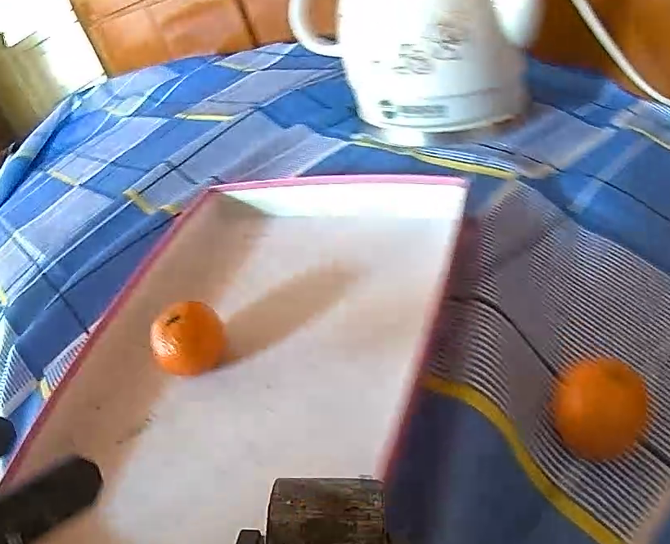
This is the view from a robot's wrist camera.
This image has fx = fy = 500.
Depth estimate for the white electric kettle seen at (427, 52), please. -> 0.341 m
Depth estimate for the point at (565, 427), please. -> 0.174 m
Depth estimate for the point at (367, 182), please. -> 0.313 m
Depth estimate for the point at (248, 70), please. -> 0.718 m
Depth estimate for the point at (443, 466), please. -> 0.172 m
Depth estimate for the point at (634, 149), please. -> 0.336 m
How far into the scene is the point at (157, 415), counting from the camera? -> 0.242 m
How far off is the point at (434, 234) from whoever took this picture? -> 0.295 m
